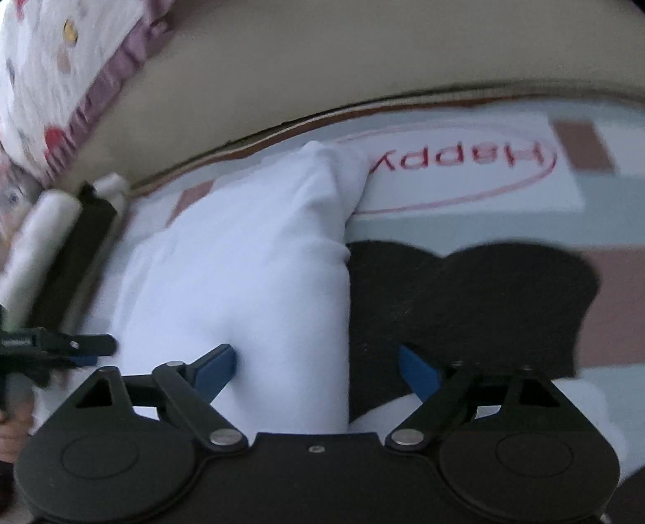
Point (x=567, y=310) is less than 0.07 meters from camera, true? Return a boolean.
False
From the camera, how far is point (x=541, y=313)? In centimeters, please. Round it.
It's roughly 12 centimeters from the lens.
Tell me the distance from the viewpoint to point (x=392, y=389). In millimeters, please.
It's roughly 142 millimeters from the lens.
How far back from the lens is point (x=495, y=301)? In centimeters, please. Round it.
It's roughly 14 centimeters from the lens.
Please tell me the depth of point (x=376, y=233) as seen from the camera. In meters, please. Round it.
Looks like 0.20 meters.
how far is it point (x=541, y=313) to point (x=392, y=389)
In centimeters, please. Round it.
Looks like 9 centimeters.
